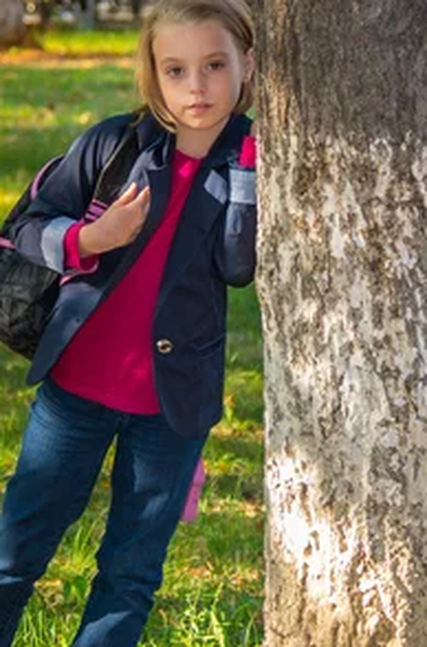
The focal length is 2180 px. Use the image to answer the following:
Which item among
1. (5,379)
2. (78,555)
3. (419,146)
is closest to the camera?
(419,146)

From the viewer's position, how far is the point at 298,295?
14.1 feet

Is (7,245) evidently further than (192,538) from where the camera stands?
No

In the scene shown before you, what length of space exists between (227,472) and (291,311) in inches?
124

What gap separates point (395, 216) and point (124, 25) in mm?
29345

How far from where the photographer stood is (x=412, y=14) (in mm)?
4183

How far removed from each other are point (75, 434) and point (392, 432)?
686mm

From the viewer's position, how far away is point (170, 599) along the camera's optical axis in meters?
5.88

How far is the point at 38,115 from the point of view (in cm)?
1867

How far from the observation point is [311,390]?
4.31 metres

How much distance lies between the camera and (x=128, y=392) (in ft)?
14.7

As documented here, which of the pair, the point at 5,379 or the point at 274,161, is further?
the point at 5,379

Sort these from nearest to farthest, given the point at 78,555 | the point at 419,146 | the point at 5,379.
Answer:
the point at 419,146 < the point at 78,555 < the point at 5,379

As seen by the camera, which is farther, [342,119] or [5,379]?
[5,379]

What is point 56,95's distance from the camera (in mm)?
20572

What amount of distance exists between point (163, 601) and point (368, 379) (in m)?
1.79

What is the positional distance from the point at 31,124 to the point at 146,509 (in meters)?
13.7

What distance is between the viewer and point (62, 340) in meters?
4.42

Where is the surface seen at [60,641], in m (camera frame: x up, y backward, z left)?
(-0.78, -5.38, 0.38)

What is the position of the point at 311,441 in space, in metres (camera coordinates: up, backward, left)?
(-0.23, -4.33, -0.19)

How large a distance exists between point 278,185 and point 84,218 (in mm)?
419

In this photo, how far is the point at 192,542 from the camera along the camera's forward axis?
21.3ft

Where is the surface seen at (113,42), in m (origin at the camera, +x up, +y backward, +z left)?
(3.75, -29.05, 1.34)
